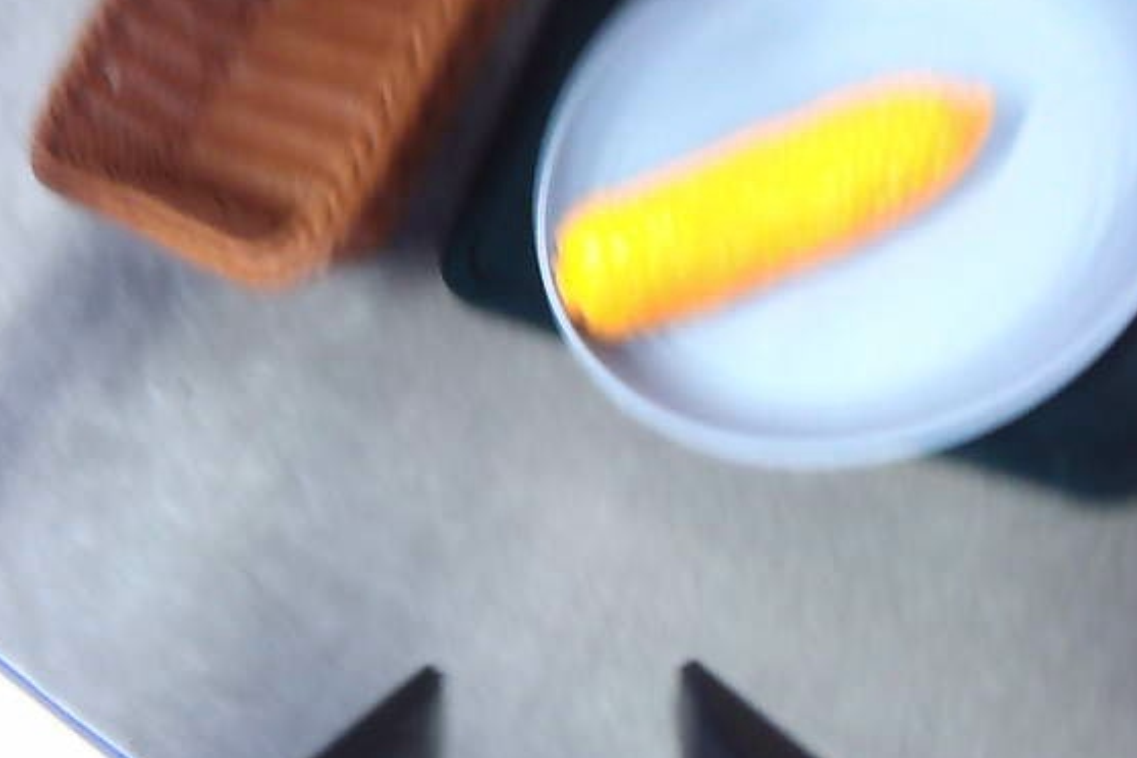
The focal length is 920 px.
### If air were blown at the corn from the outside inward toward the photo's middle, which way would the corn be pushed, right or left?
left

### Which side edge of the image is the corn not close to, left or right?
left

